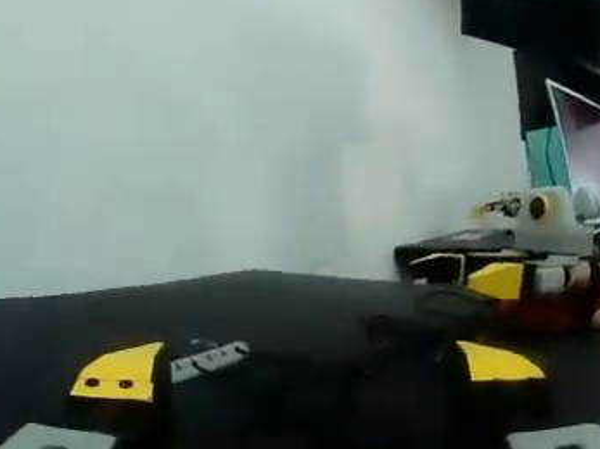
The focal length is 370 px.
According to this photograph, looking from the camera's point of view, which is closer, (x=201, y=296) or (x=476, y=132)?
(x=201, y=296)

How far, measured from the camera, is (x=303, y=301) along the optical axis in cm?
55.6

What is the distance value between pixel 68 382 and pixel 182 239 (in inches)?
19.67

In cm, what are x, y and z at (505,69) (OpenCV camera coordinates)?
(139.8, -102.5, 203.6)

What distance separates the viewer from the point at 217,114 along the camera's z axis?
0.778 m

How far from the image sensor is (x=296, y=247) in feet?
3.237

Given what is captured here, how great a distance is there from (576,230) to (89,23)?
2.613 ft

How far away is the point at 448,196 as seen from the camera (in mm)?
1915

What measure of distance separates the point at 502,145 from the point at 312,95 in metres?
1.710

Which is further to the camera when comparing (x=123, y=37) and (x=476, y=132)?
(x=476, y=132)

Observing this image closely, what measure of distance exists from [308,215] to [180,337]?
0.689 m

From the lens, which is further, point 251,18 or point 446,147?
point 446,147

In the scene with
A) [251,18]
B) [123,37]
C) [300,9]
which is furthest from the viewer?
[300,9]

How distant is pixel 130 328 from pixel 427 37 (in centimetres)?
207.4

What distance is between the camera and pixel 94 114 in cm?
55.7

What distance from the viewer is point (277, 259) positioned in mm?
933

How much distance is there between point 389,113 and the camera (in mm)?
1396

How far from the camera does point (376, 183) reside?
1.309 metres

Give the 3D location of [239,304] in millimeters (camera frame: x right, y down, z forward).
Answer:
(-89, 119, 527)

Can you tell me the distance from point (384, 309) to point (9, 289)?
0.578 meters

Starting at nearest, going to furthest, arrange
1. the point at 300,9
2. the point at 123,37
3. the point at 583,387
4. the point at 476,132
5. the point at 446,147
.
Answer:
the point at 583,387 < the point at 123,37 < the point at 300,9 < the point at 446,147 < the point at 476,132

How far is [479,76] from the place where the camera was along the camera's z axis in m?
2.199

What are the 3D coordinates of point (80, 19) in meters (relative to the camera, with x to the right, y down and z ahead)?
(-0.413, -0.363, 0.506)
